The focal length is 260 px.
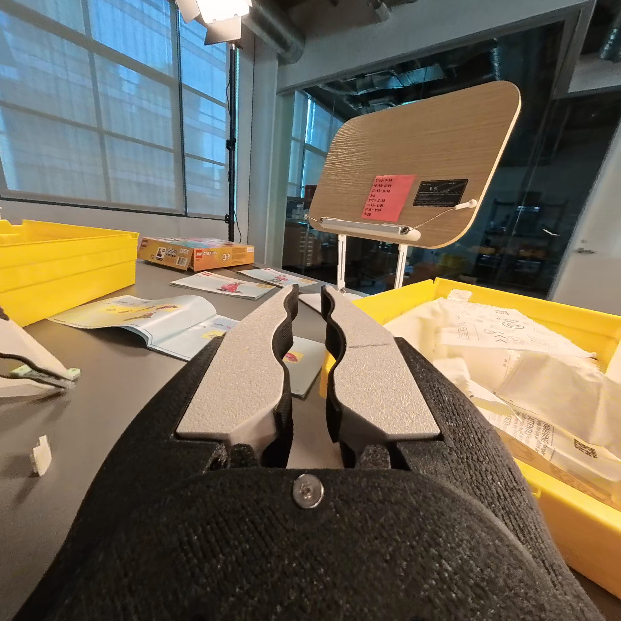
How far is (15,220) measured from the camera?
2162 mm

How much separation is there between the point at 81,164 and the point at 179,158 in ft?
3.158

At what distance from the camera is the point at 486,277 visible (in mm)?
3985

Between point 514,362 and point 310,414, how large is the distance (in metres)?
0.166

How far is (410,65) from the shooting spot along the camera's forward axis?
2.996 meters

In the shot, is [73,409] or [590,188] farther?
[590,188]

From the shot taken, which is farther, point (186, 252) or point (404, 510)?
point (186, 252)

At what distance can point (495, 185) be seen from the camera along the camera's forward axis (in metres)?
3.846

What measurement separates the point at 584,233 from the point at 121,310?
13.652ft

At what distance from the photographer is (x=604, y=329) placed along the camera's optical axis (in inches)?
11.82

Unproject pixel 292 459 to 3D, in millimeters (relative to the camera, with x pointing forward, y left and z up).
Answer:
(188, 13, -108)

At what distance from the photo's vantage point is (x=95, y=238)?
1.326 feet

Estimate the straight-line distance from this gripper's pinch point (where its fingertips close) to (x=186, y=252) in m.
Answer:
0.617

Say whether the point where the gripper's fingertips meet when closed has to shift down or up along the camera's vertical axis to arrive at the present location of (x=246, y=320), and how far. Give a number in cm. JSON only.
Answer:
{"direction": "down", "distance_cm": 1.8}

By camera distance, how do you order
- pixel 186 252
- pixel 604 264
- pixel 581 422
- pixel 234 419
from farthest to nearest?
pixel 604 264
pixel 186 252
pixel 581 422
pixel 234 419

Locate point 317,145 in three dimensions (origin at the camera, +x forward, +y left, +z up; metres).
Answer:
(4.610, -0.123, 2.928)

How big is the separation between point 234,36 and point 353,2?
9.023ft

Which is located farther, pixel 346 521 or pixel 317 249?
pixel 317 249

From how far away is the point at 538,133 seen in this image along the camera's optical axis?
3.270m

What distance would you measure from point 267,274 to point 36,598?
2.393ft

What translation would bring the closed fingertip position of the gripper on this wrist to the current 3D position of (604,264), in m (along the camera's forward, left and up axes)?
(2.632, -3.145, 0.476)

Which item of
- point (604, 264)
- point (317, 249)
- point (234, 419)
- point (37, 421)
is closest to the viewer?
point (234, 419)

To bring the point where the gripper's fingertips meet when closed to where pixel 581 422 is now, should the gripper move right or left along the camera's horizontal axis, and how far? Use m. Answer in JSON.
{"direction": "right", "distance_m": 0.166}

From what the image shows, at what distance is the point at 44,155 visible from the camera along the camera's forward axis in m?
2.244

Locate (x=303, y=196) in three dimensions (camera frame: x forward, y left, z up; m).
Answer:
(4.422, 0.113, 1.930)

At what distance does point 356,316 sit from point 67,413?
0.243 metres

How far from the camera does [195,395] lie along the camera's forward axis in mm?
74
